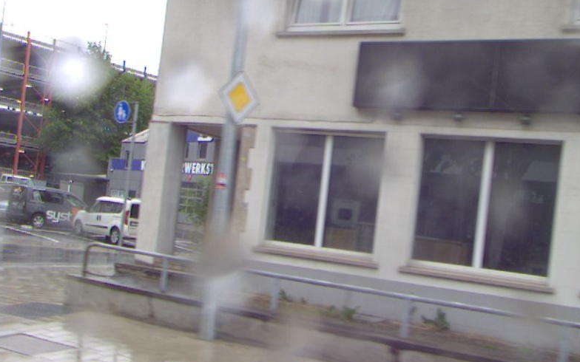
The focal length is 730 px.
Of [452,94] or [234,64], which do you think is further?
[234,64]

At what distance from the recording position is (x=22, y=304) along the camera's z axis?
932 centimetres

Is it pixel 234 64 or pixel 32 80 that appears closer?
pixel 234 64

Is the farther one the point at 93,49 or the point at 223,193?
the point at 93,49

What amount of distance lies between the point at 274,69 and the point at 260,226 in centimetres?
260

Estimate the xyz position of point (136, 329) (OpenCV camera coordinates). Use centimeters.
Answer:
(-171, 161, 816)

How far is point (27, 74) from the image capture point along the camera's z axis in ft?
222

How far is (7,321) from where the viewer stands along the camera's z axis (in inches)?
311

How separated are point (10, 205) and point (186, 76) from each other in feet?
71.9

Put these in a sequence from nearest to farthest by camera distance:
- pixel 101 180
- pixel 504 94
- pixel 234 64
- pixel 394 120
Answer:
pixel 504 94
pixel 394 120
pixel 234 64
pixel 101 180

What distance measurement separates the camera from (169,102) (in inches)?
543

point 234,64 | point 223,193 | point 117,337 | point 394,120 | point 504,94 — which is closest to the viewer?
point 117,337

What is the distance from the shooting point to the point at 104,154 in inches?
2694

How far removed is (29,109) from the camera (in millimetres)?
68019

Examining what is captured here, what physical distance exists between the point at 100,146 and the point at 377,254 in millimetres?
60962

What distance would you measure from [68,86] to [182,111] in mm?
56596

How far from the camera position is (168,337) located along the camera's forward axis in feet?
26.2

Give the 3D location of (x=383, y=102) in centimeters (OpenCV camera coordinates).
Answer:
(147, -118, 1148)

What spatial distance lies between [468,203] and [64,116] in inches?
2255

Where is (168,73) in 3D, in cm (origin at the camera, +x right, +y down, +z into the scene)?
(-227, -192, 1392)

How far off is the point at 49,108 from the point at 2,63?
528 centimetres

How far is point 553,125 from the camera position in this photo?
10.3 m

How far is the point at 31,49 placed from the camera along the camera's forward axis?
67976 millimetres
